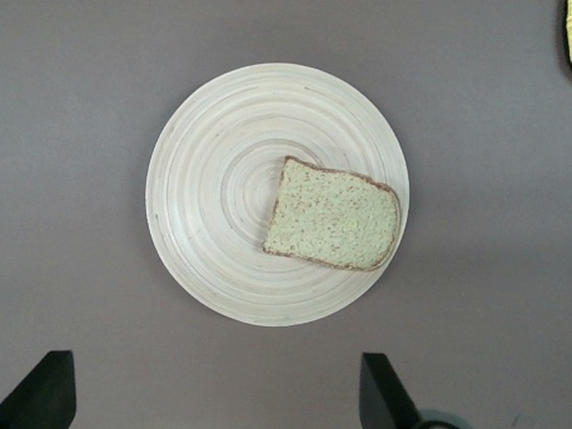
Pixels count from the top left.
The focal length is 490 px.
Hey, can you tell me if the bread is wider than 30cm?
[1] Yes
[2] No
2
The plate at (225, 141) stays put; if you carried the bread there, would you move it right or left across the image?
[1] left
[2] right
1
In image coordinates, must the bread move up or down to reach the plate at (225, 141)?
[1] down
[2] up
2
